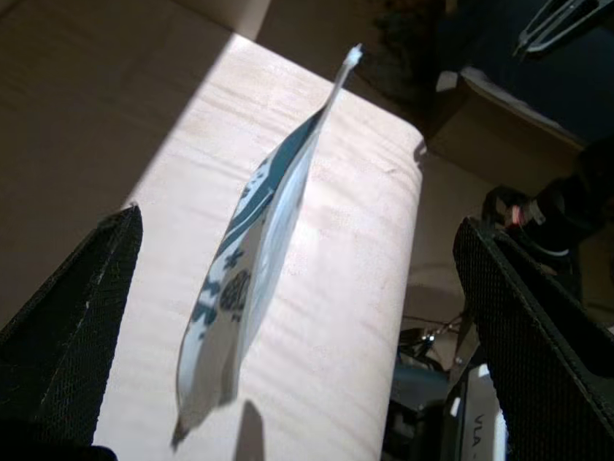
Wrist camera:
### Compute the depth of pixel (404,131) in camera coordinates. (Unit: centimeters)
Around 44.4 centimeters.

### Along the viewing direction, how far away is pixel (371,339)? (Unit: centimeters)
Maybe 32.2 centimeters.

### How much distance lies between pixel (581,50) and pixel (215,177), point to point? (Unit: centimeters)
Around 112.0 centimeters.

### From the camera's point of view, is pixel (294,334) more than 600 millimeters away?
nope

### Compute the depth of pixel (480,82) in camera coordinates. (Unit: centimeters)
Maybe 126.9 centimeters.

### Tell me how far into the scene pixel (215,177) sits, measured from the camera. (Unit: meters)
Looks like 0.338 meters.

